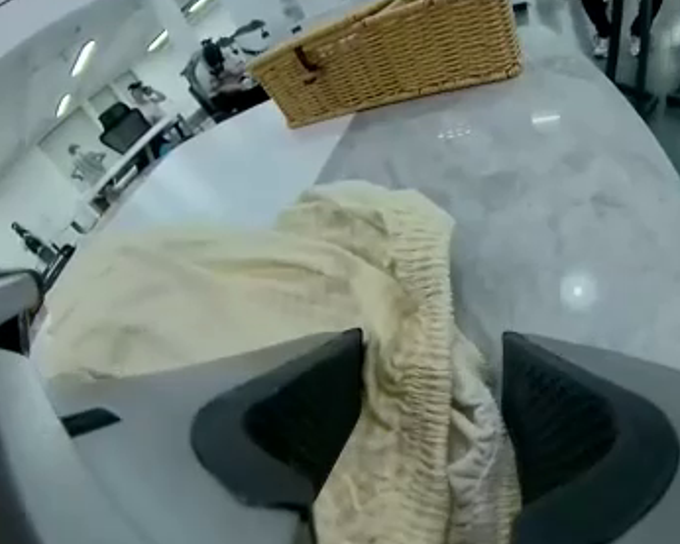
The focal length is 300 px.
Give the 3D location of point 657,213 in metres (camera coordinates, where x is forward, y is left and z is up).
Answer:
(0.088, -0.148, 0.019)

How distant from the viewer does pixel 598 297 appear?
0.311 feet

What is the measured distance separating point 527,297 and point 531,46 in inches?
11.63

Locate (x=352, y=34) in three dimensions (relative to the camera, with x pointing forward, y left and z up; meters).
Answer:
(0.226, 0.002, 0.219)

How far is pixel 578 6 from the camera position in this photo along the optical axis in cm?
150.1

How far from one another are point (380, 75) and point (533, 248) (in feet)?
0.782

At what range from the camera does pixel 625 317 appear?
0.279 ft

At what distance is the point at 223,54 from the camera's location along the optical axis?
2423mm

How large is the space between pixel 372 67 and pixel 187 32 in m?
4.550

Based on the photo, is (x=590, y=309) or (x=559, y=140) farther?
(x=559, y=140)

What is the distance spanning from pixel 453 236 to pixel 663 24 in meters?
2.854

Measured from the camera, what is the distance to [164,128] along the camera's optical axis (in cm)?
184.7

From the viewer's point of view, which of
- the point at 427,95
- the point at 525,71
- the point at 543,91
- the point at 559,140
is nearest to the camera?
the point at 559,140

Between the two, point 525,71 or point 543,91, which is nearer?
point 543,91

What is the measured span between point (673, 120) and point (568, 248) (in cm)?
151.6

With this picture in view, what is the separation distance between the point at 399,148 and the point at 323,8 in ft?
13.351

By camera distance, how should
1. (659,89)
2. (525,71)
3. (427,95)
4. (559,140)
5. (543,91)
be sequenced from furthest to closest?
(659,89), (427,95), (525,71), (543,91), (559,140)

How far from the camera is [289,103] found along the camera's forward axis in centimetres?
34.1

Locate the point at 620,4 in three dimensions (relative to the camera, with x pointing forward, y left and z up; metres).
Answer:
(0.533, -1.127, 1.097)

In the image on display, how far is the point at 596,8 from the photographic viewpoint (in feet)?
2.702

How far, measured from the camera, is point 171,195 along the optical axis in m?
0.518

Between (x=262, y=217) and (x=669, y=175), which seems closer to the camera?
(x=669, y=175)

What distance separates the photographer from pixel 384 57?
0.772 ft
